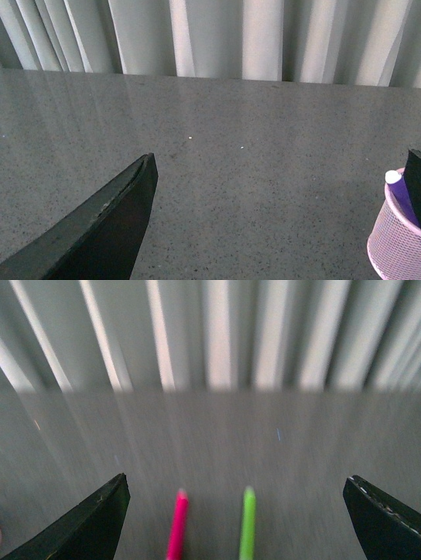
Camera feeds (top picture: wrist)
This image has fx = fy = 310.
Q: What's the horizontal offset of the cup located at <398, 250> from the tool tip in this view, in centimeters? Positive means right.
A: 13.1
Q: Distance from the jaw tips to the cup located at <398, 250> along the approach axis, in centimeters?
A: 9.8
